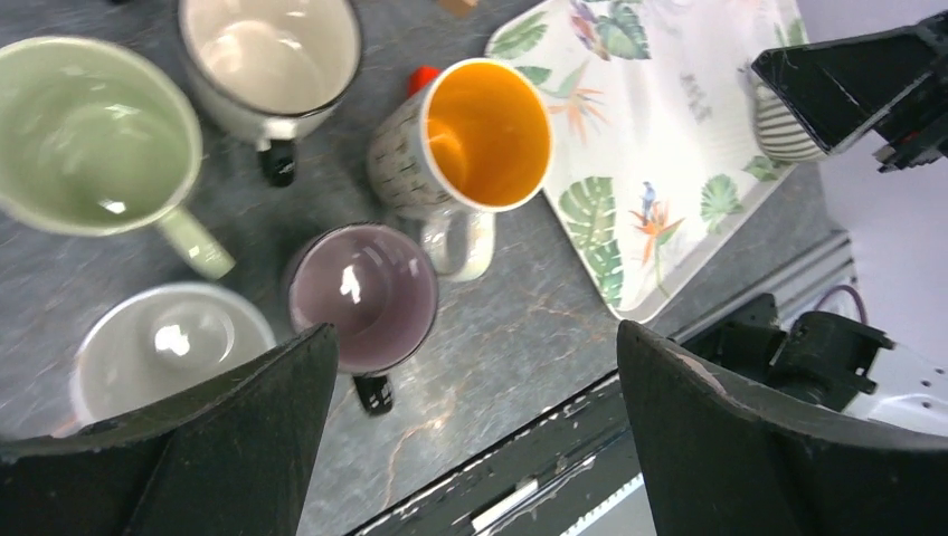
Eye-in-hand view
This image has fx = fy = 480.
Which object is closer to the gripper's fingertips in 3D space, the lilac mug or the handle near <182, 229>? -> The handle
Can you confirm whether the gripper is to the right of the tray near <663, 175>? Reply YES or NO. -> NO
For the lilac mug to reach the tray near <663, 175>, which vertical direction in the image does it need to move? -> Up
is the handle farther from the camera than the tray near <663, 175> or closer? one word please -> Closer
